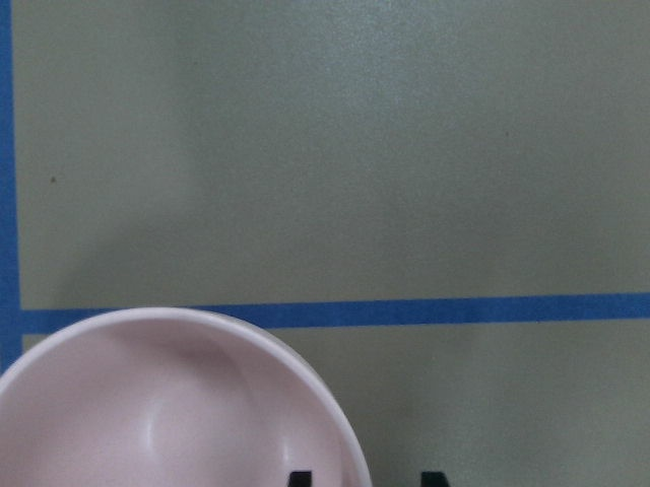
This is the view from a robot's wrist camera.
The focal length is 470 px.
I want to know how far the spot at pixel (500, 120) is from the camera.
approx. 18.2 centimetres
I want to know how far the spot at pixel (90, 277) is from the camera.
approx. 19.1 centimetres
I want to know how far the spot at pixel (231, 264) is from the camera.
approx. 18.8 centimetres
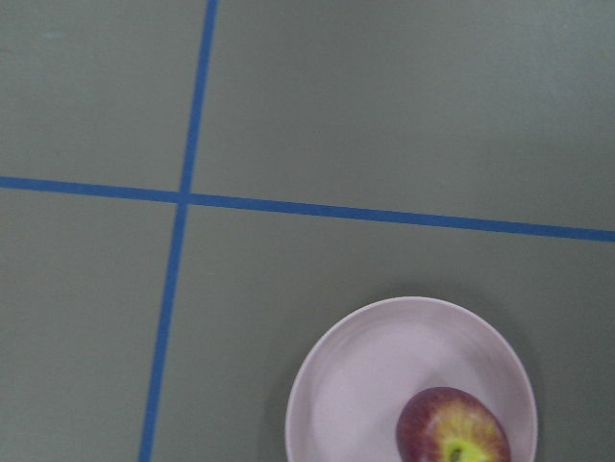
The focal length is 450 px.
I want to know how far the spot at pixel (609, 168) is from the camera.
approx. 41.6 centimetres
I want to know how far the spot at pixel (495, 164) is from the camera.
approx. 41.2 centimetres
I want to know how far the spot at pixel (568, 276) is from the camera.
approx. 40.0 centimetres
